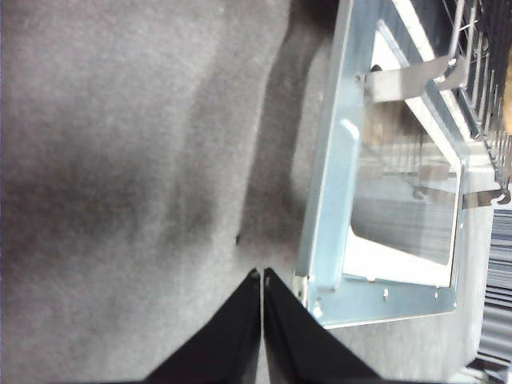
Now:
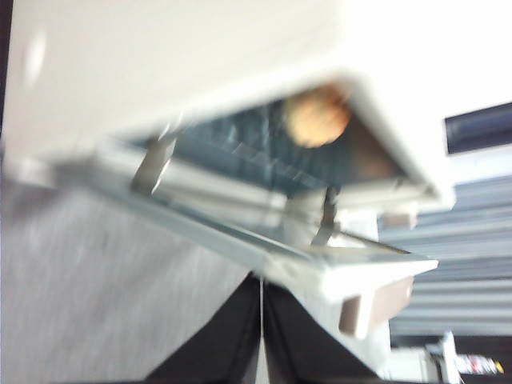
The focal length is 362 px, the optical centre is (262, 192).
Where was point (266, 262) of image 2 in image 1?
moved
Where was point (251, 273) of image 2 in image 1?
on the gripper
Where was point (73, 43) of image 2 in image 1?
out of view
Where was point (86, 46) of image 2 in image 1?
out of view
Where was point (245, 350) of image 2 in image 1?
on the gripper
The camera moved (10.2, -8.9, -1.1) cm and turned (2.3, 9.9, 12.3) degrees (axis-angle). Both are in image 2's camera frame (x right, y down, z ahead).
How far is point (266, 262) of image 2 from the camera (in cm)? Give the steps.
Match in image 1: it moved, so can't triangulate
Depth ~ 10.5 cm
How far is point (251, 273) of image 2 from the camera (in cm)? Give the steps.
Match in image 1: it moves with the camera, so can't triangulate
Depth ~ 11.4 cm
